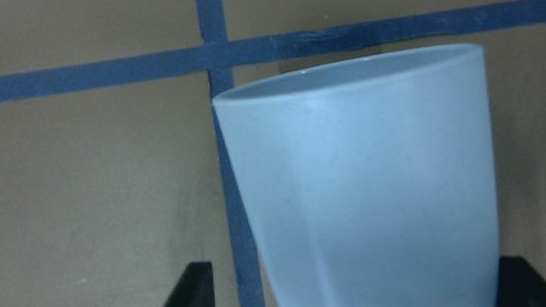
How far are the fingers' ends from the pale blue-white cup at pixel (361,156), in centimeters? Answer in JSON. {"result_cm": 5.7}
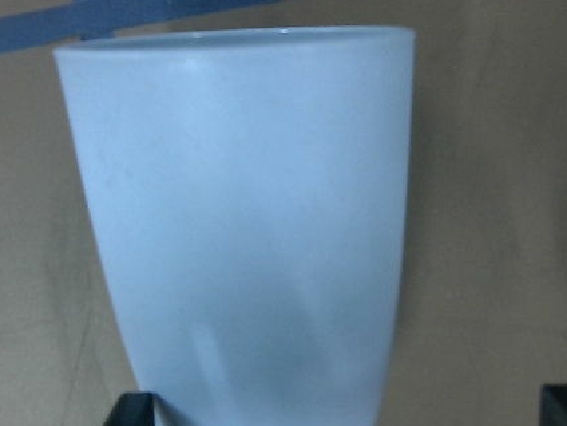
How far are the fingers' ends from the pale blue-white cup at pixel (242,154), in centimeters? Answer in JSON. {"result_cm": 7.8}
